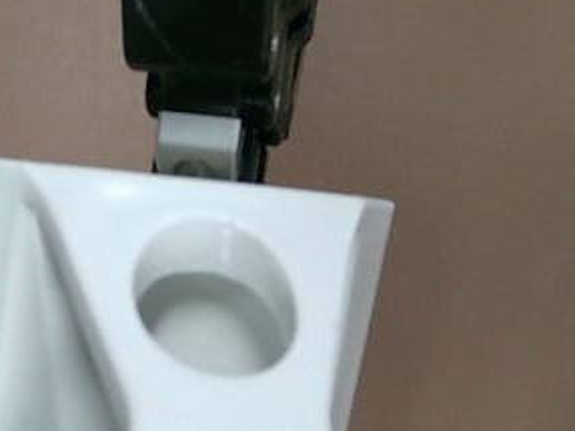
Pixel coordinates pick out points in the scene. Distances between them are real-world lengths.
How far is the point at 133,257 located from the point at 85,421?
2.8 cm

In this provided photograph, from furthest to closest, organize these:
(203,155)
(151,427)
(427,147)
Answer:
(427,147)
(203,155)
(151,427)

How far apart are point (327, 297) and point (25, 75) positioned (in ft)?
1.815

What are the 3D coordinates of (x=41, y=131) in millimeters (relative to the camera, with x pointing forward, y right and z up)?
(578, -188, 64)

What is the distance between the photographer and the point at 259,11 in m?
0.158

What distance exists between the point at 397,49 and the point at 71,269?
0.591 metres

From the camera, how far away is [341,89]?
0.632 meters

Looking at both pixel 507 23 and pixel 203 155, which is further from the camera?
pixel 507 23

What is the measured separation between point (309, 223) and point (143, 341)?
2.6 cm

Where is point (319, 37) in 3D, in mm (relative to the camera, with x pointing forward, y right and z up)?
(636, 23, 140)

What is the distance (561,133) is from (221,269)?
62.0cm

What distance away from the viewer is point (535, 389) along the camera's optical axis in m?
0.622

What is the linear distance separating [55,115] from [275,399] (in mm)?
548

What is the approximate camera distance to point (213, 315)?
88 millimetres

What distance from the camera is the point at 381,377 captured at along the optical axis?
0.599 meters

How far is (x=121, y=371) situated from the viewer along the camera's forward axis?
0.072 metres

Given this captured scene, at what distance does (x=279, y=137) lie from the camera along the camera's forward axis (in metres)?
0.199

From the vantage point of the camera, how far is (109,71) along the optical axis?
0.597m

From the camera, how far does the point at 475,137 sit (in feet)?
2.126

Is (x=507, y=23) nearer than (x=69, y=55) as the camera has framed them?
No

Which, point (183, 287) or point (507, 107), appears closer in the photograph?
point (183, 287)

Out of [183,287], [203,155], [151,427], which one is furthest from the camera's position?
[203,155]

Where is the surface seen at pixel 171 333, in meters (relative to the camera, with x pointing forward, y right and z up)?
(0.086, -0.013, -0.013)
